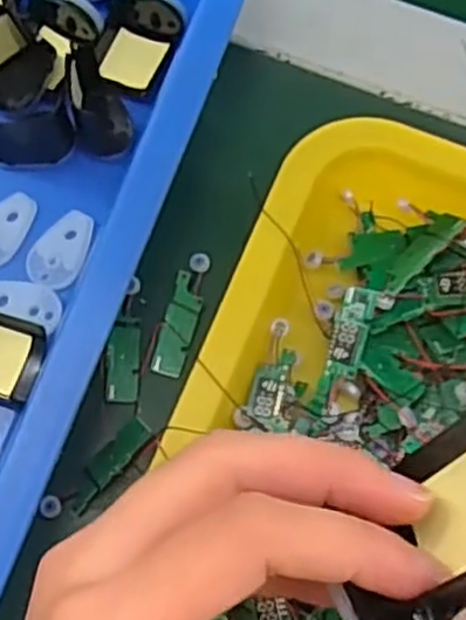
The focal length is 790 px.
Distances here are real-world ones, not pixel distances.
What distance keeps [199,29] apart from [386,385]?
0.158 meters

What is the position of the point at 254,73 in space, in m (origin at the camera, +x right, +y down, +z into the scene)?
(0.009, -0.106, 0.361)

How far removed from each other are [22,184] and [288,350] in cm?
13.3

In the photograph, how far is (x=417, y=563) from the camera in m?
0.154

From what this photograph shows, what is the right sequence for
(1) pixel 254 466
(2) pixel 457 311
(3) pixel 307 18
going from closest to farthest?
(1) pixel 254 466, (2) pixel 457 311, (3) pixel 307 18

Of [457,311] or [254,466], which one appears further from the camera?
[457,311]

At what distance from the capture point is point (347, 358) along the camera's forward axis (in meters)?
0.304

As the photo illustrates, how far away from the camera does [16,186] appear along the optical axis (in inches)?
13.14

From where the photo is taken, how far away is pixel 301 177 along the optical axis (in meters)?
0.311

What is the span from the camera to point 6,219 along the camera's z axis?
0.327 m

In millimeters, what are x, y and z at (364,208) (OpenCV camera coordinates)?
(54, -42, 339)

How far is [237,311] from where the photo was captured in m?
0.297

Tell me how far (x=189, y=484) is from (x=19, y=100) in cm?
23.9

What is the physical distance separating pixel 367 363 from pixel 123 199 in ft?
0.363

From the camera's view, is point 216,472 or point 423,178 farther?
point 423,178

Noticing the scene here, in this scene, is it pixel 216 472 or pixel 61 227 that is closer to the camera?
pixel 216 472

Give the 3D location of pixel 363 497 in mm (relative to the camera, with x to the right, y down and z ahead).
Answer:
(27, 39, 165)

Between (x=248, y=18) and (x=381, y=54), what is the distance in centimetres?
6.1

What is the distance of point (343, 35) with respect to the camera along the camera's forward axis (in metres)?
0.364

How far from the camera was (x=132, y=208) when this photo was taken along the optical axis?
11.65 inches

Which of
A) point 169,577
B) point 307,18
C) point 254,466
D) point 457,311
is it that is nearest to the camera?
point 169,577

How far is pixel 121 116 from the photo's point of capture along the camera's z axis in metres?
0.344
